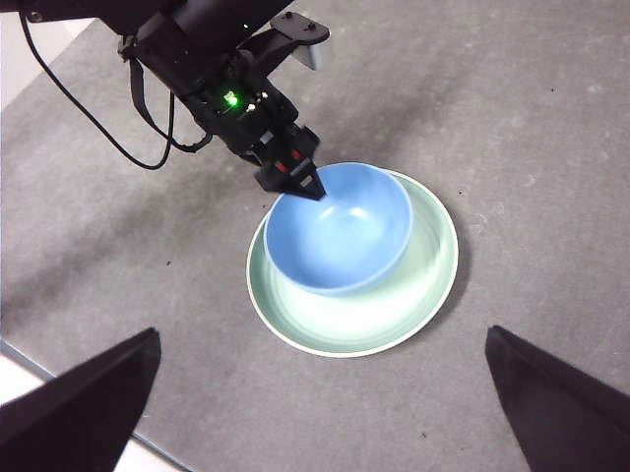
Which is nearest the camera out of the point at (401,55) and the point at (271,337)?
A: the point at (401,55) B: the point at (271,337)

B

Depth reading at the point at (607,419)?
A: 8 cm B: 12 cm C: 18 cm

A

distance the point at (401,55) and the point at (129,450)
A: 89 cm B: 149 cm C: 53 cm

C

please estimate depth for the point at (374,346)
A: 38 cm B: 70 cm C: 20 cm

A

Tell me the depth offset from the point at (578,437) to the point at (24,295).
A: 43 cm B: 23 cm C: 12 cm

A

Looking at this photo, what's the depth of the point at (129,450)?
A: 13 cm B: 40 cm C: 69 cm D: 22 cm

B

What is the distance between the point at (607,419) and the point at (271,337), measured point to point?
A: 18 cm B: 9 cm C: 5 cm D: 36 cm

D

